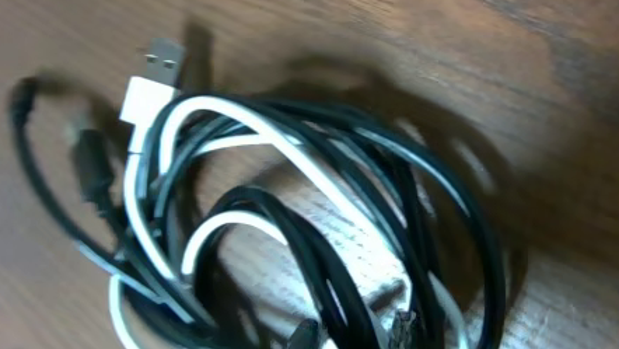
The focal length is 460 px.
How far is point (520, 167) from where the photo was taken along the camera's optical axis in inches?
4.05

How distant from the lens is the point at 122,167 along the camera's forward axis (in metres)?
0.171

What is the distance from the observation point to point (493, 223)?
107 mm

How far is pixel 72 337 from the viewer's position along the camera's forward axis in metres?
0.202

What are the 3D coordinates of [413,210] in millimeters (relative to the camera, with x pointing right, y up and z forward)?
(25, -9, 106)

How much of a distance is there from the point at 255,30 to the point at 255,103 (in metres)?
0.034

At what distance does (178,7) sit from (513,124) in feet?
0.351

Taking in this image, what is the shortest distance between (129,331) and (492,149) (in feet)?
0.469

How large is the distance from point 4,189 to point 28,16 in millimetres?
78

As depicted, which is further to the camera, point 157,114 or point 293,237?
point 157,114

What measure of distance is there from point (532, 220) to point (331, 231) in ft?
0.177

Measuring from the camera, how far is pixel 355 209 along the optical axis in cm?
10.1

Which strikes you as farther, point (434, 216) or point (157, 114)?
point (157, 114)

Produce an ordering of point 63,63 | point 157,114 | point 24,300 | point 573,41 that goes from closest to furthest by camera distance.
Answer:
point 573,41
point 157,114
point 63,63
point 24,300

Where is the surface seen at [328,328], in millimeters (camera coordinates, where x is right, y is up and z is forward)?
(4, -31, 90)

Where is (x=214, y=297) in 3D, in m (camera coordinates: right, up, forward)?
(-0.032, -0.042, 0.156)

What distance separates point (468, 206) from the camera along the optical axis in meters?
0.101

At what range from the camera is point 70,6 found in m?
0.174

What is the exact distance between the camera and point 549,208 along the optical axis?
101mm

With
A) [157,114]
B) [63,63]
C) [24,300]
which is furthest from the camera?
[24,300]

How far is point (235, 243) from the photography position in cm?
14.9

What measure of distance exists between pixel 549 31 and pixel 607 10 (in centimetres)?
1.1

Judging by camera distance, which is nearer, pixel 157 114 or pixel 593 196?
pixel 593 196
